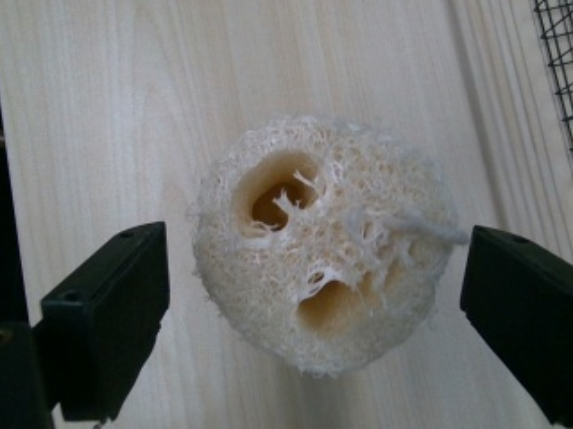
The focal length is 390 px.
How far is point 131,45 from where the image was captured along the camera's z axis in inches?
6.91

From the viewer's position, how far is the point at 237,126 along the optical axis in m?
0.173

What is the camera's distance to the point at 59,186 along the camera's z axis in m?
0.169

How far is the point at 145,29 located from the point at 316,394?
0.179 meters

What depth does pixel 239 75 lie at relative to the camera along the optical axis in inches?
6.88

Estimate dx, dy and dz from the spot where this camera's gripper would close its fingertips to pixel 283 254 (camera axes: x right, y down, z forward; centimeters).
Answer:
(-0.7, 0.3, -1.9)

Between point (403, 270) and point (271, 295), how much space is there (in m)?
0.031

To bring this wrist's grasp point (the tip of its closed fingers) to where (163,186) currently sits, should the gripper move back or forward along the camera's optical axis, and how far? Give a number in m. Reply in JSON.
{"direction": "forward", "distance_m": 0.057}

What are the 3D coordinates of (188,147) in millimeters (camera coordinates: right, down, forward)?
(-43, -30, 172)

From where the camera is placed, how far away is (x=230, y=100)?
0.174 metres

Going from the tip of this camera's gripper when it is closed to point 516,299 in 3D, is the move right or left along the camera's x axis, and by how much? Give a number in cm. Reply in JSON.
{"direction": "right", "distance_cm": 4.1}

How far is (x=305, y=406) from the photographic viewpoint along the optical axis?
163 mm

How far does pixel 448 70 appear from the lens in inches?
6.93

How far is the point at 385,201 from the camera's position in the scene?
0.090 meters

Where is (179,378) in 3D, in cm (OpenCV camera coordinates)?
(-4.5, 6.9, 16.3)

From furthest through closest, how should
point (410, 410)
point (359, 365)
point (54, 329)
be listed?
point (410, 410), point (359, 365), point (54, 329)

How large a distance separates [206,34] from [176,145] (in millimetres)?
53

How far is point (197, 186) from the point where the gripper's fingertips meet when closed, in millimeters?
75

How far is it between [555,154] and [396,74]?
0.257 ft

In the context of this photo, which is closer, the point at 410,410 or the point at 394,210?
the point at 394,210

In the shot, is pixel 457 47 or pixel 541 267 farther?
pixel 457 47

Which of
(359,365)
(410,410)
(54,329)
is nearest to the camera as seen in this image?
(54,329)

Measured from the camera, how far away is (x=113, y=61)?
6.88 inches

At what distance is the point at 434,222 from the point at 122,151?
0.452ft

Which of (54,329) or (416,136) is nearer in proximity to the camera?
(54,329)

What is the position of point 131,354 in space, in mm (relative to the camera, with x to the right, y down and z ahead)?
(-31, 28, 76)
